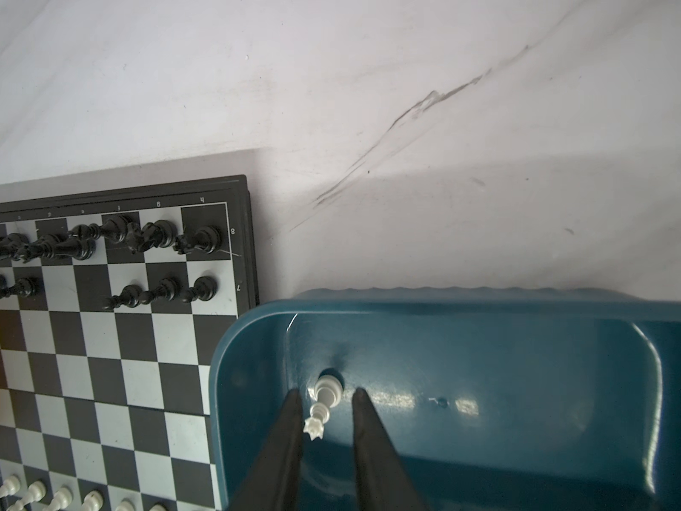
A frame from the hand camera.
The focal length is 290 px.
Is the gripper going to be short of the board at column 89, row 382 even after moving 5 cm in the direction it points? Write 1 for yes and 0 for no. 1
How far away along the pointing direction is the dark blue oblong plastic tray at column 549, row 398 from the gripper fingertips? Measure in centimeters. approx. 4.7 cm
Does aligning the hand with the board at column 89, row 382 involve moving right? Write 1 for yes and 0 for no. 0
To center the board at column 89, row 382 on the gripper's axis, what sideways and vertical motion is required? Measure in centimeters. left: 19.2 cm, down: 11.6 cm
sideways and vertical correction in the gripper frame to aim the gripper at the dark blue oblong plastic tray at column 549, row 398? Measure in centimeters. right: 13.3 cm, down: 6.3 cm
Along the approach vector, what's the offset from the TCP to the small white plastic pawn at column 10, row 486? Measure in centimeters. approx. 8.6 cm
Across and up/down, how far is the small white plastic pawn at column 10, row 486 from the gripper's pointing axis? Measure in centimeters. left: 29.7 cm, down: 23.0 cm
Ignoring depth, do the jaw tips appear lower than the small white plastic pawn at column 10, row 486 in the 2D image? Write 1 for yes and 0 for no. 0
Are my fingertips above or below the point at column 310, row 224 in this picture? below
